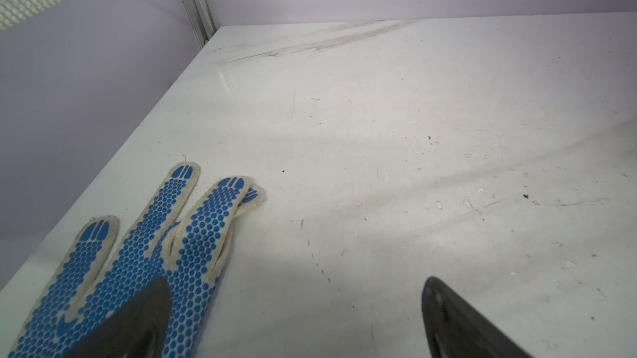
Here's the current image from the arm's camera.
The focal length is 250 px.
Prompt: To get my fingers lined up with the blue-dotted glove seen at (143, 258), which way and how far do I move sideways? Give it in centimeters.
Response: 10.4 cm to the left, more or less.

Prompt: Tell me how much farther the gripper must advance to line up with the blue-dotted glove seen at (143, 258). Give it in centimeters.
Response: Estimated 6.1 cm.

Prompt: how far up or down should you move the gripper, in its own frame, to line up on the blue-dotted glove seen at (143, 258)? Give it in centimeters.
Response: It's 5.0 cm down in the gripper's frame.

